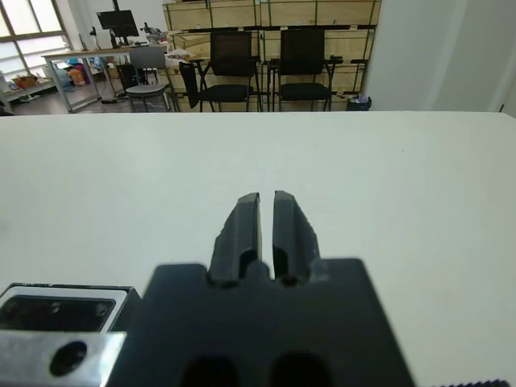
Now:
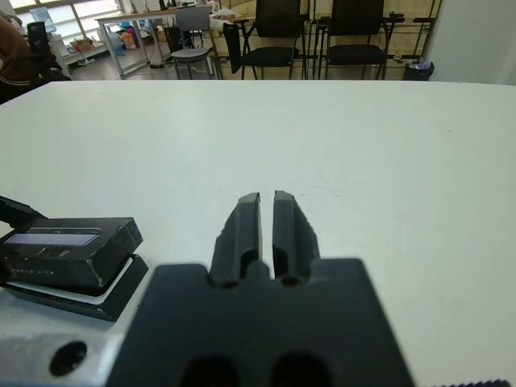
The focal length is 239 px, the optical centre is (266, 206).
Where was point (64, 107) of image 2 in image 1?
[15, 142]
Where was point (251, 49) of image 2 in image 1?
[208, 86]
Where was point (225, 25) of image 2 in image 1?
[181, 64]
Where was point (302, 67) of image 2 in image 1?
[257, 102]
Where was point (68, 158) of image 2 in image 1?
[26, 194]
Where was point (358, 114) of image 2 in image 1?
[322, 140]
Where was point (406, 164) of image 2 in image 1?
[373, 180]
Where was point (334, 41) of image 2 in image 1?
[284, 80]
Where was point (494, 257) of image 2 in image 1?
[463, 252]
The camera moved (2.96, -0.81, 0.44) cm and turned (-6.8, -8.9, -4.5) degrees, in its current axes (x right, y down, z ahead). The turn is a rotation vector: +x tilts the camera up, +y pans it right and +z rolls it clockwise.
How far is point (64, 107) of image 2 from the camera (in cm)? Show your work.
Same point in image 1: (15, 142)
Lens distortion: too large to triangulate
Depth by eye ≈ 59.2 cm
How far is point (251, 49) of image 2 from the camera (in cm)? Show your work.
Same point in image 1: (208, 86)
Lens distortion: small
With the camera's turn undone = (208, 86) rotated by (6.8, 8.9, 4.5) degrees = (255, 48)
Shift in x = 255 − 251 = 4 px, too small to triangulate
Depth by eye ≈ 241.6 cm
